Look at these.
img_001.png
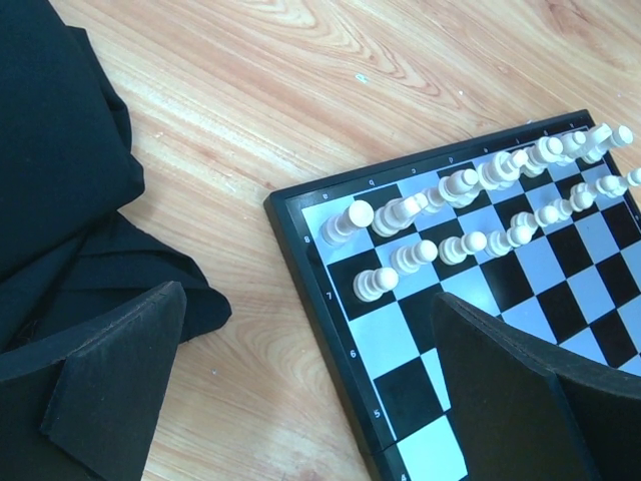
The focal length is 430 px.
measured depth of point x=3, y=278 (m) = 0.161
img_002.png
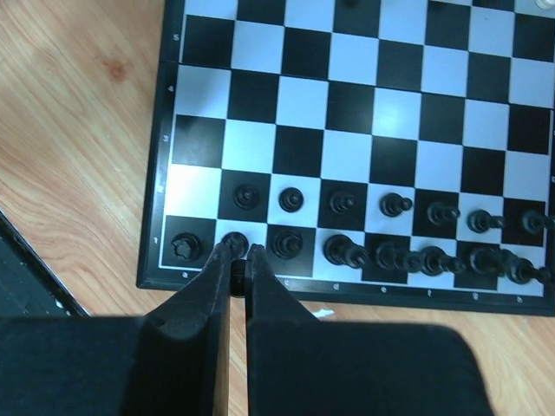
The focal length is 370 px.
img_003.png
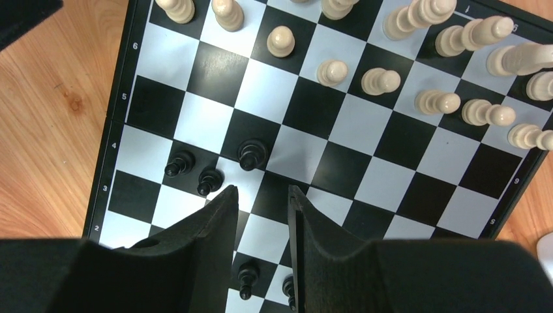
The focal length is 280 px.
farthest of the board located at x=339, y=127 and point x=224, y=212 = board located at x=339, y=127
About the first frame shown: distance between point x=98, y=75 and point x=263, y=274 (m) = 0.128
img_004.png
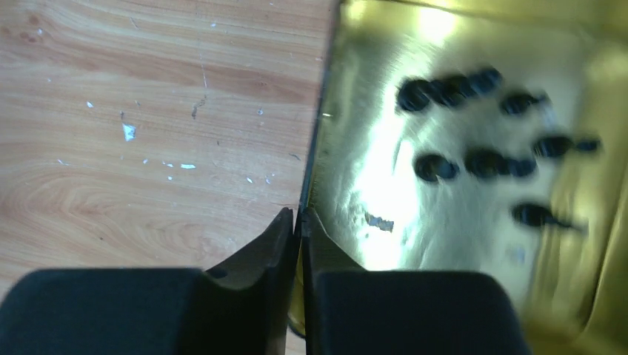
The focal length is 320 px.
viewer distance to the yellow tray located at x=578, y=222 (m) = 0.178
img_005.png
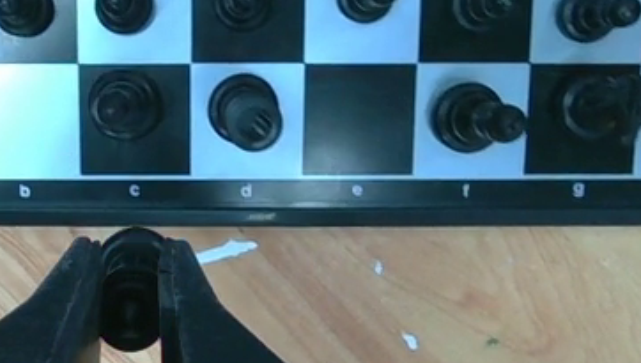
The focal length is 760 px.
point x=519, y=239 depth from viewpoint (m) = 0.252
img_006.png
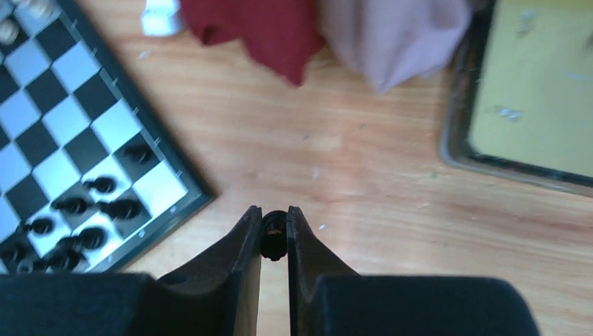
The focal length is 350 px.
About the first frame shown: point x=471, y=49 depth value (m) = 0.339
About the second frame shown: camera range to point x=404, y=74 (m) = 0.248
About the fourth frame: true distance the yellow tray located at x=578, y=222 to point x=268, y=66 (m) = 0.197
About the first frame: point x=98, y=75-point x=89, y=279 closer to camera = point x=89, y=279
